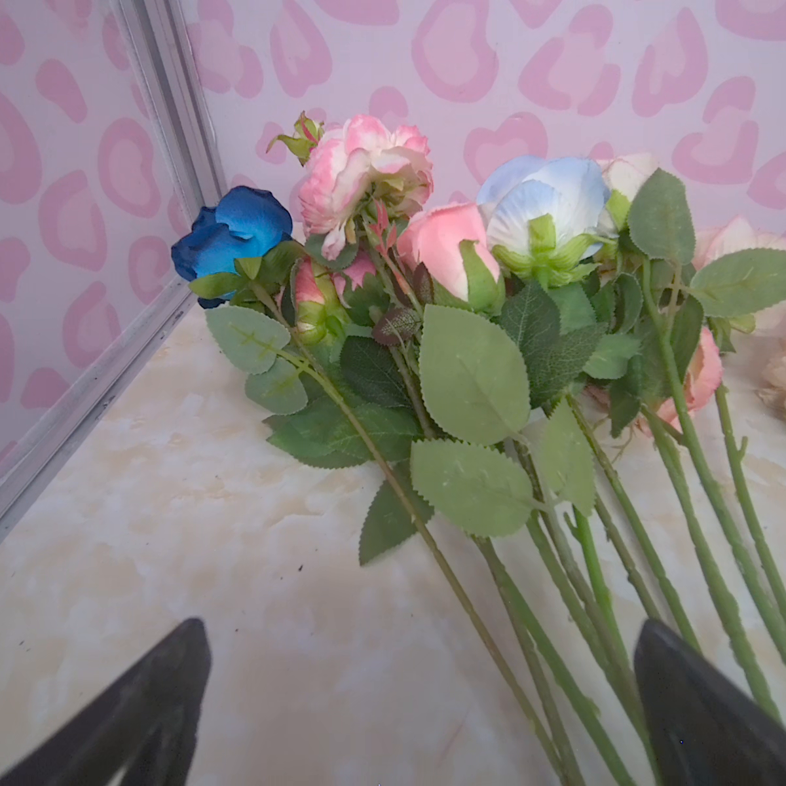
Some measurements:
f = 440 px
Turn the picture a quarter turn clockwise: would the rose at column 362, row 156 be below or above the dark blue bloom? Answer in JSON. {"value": "below"}
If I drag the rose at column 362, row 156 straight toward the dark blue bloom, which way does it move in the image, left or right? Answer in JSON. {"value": "left"}
